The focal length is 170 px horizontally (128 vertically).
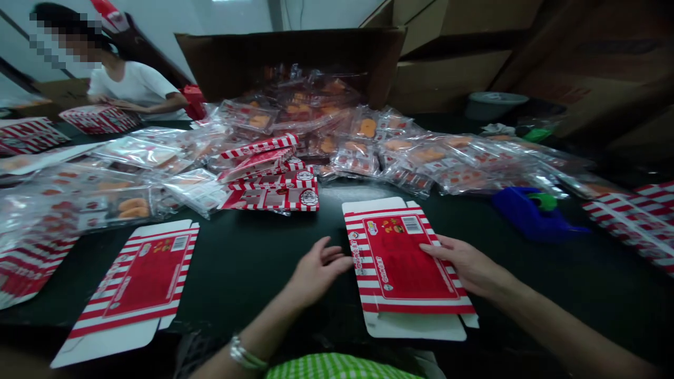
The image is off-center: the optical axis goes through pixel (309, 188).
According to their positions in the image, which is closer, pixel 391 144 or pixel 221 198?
pixel 221 198

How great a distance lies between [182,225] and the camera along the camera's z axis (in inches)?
16.12

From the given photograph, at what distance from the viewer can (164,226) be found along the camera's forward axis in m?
0.411

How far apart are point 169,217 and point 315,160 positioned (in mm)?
486

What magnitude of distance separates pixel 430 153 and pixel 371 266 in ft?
1.572

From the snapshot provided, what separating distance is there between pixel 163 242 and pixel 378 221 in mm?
472

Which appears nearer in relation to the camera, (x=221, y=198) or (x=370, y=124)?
(x=221, y=198)

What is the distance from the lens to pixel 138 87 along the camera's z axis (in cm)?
93.7

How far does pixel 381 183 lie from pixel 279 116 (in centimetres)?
45.5

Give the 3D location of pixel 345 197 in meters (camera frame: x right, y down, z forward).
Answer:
(0.101, 0.033, 0.461)

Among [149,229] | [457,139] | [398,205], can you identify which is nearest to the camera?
[398,205]

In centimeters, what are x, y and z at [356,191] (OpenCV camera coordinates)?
(13.9, 1.4, 48.5)

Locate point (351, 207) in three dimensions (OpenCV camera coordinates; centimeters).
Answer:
(9.2, 5.6, 36.1)

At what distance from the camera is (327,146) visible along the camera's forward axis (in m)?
0.576

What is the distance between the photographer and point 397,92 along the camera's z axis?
1013 mm

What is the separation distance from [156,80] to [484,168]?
157.8cm

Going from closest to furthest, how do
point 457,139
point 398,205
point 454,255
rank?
point 454,255
point 398,205
point 457,139

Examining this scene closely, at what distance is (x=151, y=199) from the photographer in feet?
1.448

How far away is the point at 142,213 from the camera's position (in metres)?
0.423

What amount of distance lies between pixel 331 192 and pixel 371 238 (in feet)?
0.690

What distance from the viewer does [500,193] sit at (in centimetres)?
40.8

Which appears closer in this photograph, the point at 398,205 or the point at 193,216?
the point at 398,205

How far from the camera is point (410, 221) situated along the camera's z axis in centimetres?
30.8
